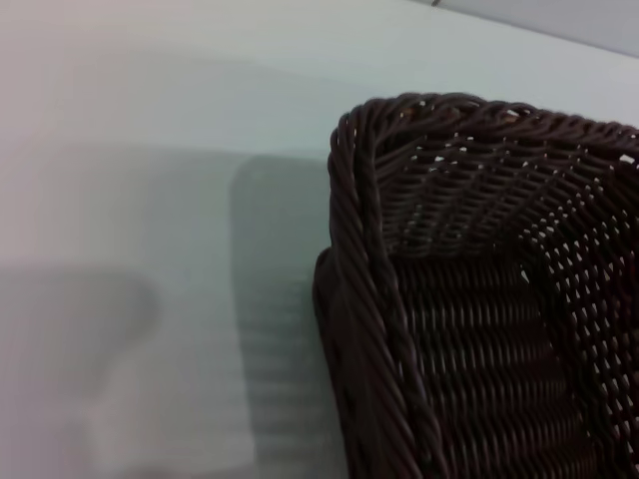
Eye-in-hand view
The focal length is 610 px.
- What is the distance between the camera and the spot at <358, 160>?
[A] 3.0 in
[B] 8.7 in
[C] 5.1 in
- [B] 8.7 in
- How far back from the spot at <240, 275> is the spot at <246, 72> along the optical axis?
[A] 3.5 in
[B] 2.5 in
[C] 1.7 in
[D] 1.2 in
- [B] 2.5 in
- From this vantage point, how far off is the spot at <46, 201>?
[A] 19.3 in
[B] 2.9 in
[C] 10.2 in
[D] 5.4 in
- [C] 10.2 in
- If I'm looking through this camera, how far away is the spot at <223, 350>?
[A] 10.3 in
[B] 5.6 in
- [A] 10.3 in
- which of the spot at <146, 463> and the spot at <191, 264> does the camera see from farther away
[A] the spot at <146, 463>
[B] the spot at <191, 264>
- [B] the spot at <191, 264>
